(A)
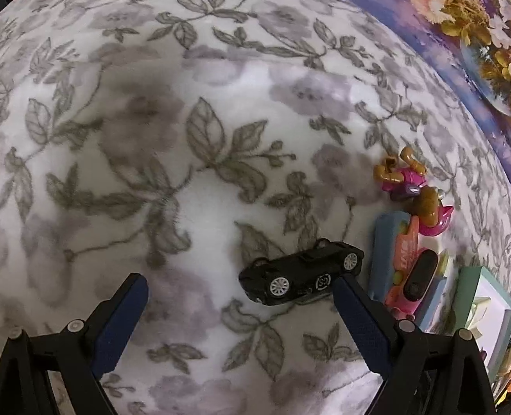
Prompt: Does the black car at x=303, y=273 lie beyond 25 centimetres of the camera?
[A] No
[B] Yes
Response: A

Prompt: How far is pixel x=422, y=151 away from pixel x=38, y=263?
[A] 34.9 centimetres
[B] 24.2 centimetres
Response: A

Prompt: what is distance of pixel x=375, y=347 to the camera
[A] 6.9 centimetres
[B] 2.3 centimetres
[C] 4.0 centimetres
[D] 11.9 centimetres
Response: A

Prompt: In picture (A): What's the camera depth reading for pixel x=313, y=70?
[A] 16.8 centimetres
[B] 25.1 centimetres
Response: A

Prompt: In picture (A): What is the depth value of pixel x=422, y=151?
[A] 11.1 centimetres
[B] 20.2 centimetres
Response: B

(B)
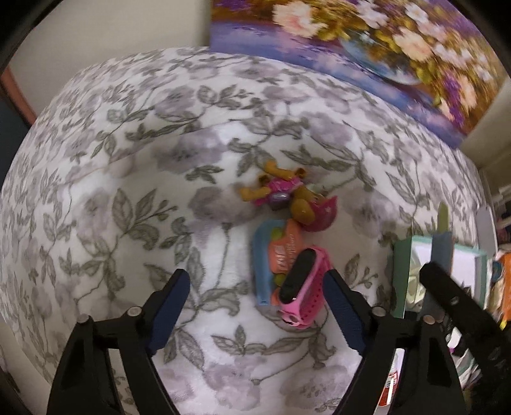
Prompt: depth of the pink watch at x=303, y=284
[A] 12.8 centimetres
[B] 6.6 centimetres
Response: A

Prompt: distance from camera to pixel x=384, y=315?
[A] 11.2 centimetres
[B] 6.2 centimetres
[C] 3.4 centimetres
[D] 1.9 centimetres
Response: B

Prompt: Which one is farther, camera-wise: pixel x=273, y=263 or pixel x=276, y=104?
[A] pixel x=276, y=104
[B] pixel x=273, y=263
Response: A

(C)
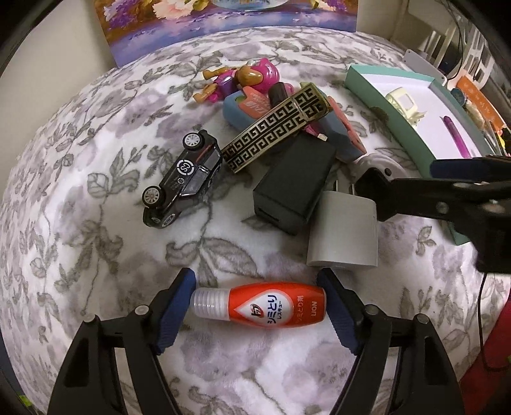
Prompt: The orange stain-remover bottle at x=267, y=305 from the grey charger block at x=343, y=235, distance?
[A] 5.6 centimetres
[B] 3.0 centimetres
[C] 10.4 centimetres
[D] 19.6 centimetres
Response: A

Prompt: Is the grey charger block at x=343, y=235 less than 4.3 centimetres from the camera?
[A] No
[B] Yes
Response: A

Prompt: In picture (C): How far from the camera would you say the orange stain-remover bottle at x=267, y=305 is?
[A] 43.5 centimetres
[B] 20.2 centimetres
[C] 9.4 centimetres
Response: C

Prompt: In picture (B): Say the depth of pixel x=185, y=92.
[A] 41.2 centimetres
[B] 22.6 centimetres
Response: B

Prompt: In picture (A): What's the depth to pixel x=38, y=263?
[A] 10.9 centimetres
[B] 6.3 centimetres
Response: A

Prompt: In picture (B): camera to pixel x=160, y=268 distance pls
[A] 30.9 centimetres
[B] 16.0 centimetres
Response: B

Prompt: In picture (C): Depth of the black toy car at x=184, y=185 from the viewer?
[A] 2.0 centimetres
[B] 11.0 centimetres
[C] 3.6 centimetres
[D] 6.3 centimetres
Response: B

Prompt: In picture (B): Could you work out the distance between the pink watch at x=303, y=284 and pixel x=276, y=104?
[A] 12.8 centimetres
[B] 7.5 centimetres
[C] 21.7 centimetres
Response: C

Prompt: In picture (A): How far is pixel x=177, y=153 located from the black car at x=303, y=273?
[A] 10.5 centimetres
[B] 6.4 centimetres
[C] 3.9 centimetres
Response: A

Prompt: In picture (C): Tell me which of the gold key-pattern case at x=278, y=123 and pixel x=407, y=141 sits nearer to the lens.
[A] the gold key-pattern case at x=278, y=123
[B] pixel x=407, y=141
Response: A

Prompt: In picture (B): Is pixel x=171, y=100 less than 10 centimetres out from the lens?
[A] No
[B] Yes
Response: A

